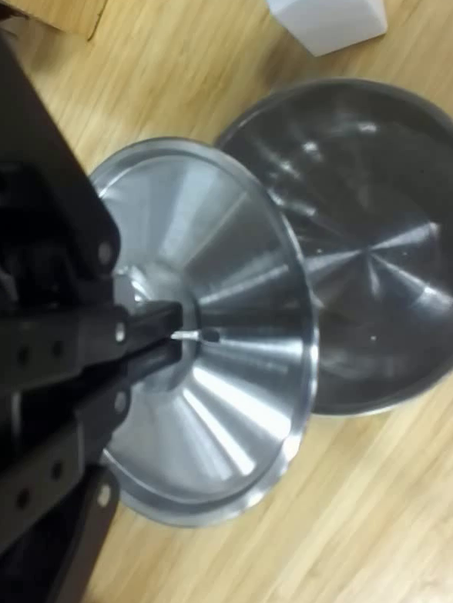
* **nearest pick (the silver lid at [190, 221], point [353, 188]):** The silver lid at [190, 221]
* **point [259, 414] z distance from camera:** 16.5 centimeters
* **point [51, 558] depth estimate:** 11.2 centimeters
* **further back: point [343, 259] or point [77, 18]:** Point [77, 18]
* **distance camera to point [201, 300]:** 17.0 centimeters
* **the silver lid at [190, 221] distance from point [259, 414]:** 6.1 centimeters
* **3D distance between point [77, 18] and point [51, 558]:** 31.0 centimeters
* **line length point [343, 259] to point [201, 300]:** 8.1 centimeters
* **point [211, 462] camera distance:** 17.3 centimeters
